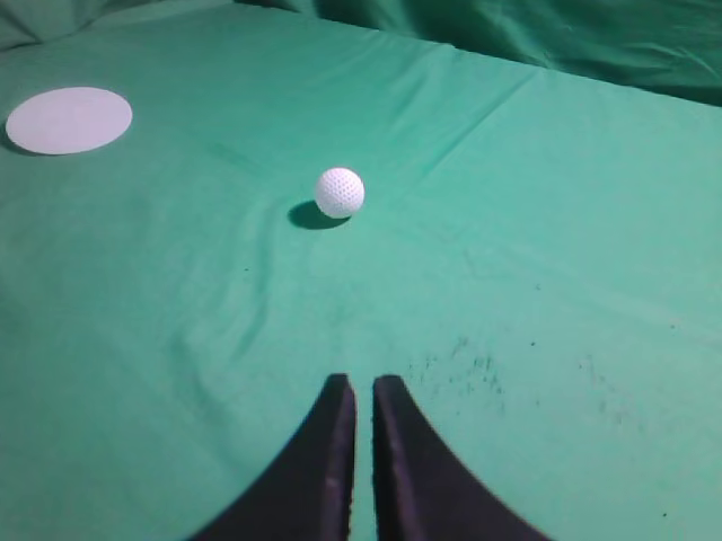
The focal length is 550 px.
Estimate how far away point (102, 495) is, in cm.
28.2
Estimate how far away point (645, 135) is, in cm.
53.6
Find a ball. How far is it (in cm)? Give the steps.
Pixel: (340, 191)
Edge pixels: (339, 167), (339, 219)
Apparent size = 219 − 167 = 52 px
True size ≈ 4.1 cm
Distance from the camera = focal length × true size / apparent size = 550 × 4.1 / 52 = 43.4 cm
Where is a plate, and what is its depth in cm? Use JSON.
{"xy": [68, 120], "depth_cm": 56.7}
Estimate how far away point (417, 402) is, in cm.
32.0
